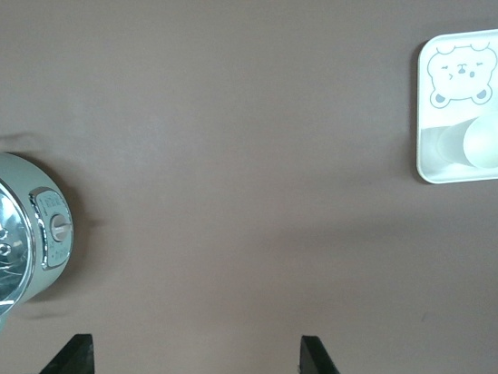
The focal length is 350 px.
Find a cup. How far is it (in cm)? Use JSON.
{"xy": [487, 142], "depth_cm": 49.6}
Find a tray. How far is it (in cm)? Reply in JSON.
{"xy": [423, 108], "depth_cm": 54.7}
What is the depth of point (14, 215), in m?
0.54
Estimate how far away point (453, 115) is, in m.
0.55
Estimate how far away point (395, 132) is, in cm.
55.8
